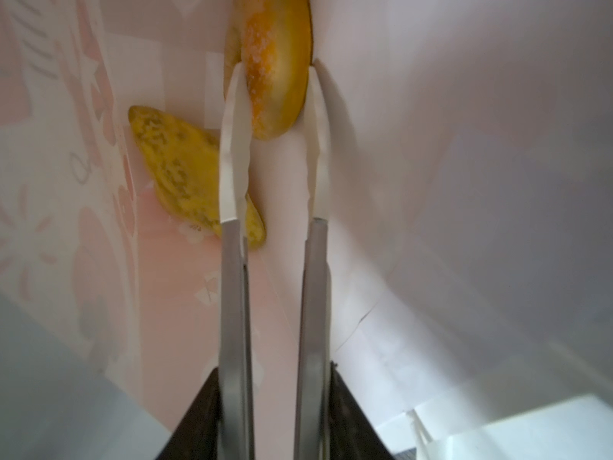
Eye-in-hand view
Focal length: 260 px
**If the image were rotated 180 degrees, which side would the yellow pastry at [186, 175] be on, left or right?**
right

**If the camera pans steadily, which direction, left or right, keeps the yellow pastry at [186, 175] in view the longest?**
left

